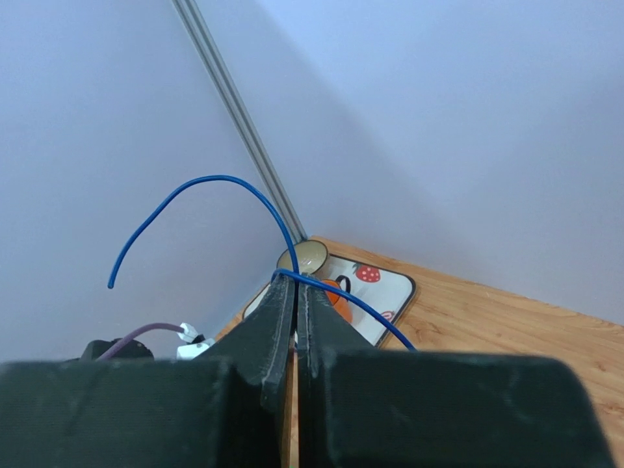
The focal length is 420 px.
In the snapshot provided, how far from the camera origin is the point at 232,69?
89.6 cm

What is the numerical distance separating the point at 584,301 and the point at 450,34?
0.485m

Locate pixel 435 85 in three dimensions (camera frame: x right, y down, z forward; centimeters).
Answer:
(18.0, -21.7, 61.5)

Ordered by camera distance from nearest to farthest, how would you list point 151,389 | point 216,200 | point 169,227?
point 151,389
point 169,227
point 216,200

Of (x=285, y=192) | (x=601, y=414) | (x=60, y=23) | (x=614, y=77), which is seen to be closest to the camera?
(x=614, y=77)

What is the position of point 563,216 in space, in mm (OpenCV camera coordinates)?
(369, -26, 628)

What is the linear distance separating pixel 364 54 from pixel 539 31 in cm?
25.1

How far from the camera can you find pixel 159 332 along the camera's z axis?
3.086ft

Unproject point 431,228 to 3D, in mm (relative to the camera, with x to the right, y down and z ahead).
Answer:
(234, -11, 834)

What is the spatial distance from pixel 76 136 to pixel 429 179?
2.136ft

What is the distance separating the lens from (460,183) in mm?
708

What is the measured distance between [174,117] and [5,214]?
368 mm

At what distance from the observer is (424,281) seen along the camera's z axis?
907 mm

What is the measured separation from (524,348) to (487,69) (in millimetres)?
461

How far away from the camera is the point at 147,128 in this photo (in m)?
0.845

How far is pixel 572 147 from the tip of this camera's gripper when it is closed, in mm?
542

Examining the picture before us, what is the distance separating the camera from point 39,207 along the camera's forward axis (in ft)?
2.419

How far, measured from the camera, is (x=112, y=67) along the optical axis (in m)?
0.776

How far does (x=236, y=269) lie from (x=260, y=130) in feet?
1.154

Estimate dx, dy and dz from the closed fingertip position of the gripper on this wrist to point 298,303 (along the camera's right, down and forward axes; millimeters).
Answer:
(3, 2, -37)

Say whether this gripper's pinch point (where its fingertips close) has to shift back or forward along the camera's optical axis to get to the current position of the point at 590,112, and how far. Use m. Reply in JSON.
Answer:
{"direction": "forward", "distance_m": 0.358}

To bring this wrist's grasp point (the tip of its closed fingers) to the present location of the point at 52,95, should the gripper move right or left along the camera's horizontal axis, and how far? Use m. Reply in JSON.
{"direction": "left", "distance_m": 0.454}

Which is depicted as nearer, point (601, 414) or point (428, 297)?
point (601, 414)

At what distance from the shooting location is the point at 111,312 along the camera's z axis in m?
0.867

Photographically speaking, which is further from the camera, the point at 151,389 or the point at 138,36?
the point at 138,36

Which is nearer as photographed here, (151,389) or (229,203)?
(151,389)

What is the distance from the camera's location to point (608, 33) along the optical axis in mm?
447
